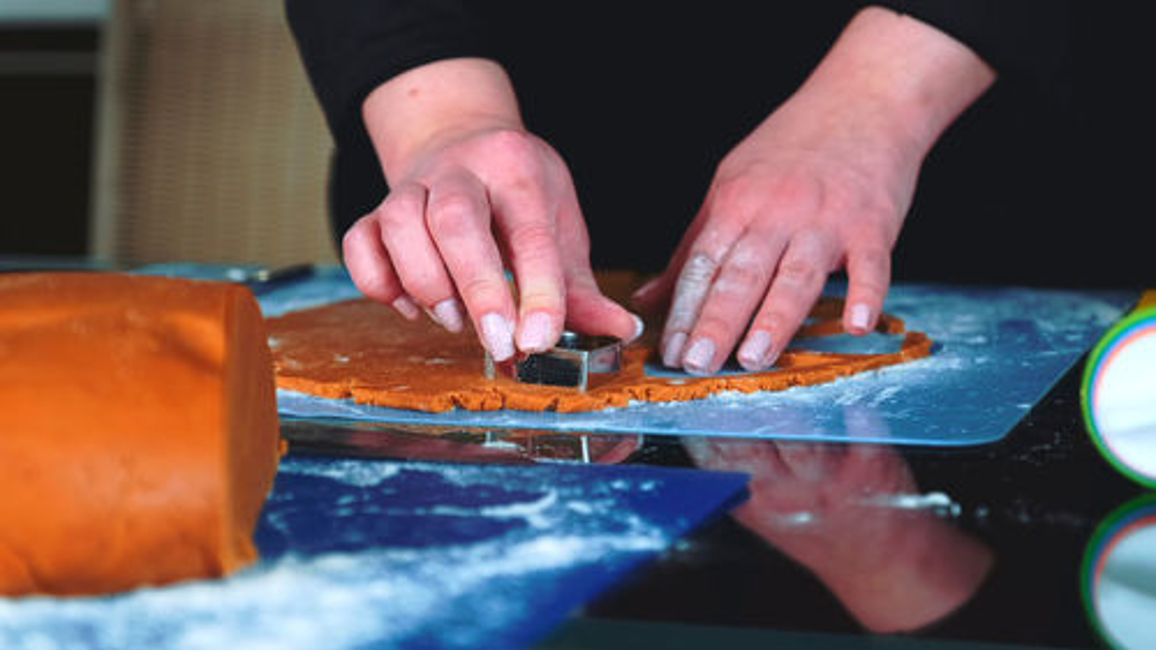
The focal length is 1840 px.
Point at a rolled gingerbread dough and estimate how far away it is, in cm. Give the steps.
Pixel: (458, 364)
Endpoints: (273, 359), (925, 355)
Apparent size = sqrt((925 - 273)^2 + (359 - 355)^2) = 652 px
Real size ≈ 28.0 cm
Distance from the camera = focal length * real size / apparent size = 1840 * 28.0 / 652 = 79.0 cm
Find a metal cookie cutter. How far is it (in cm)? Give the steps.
Pixel: (562, 362)
Endpoints: (486, 373), (620, 355)
Apparent size = sqrt((620 - 486)^2 + (373 - 355)^2) = 135 px
Real size ≈ 5.5 cm
Distance from the camera = focal length * real size / apparent size = 1840 * 5.5 / 135 = 75.0 cm
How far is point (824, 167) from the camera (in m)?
0.885
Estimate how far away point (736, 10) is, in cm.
111.7
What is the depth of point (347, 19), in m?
1.005
